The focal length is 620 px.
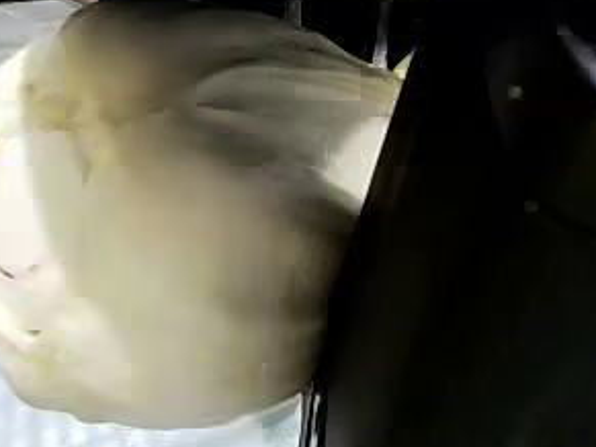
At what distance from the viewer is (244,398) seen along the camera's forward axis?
0.09 m

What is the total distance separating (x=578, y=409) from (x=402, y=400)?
0.061 ft

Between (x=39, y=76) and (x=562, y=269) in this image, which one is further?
(x=39, y=76)

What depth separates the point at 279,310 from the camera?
80mm

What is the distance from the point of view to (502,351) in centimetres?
6.5

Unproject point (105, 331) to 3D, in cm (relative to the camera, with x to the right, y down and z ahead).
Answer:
(-2.4, 1.3, 8.0)

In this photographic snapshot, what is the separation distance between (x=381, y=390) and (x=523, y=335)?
2.0cm

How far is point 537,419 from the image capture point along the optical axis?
0.07m

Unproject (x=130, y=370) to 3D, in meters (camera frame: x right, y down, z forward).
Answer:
(-0.022, 0.019, 0.082)

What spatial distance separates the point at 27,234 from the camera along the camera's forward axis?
0.08 meters

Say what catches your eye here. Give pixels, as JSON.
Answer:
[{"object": "pale cabbage", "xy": [150, 206]}]

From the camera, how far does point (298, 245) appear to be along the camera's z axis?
0.08 m

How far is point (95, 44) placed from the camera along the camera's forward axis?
0.285 feet

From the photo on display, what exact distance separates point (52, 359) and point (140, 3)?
0.05 m

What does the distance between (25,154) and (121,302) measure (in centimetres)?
2.5

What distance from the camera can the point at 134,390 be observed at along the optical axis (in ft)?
0.28

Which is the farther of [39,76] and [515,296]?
[39,76]

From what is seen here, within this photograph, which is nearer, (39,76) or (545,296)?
(545,296)
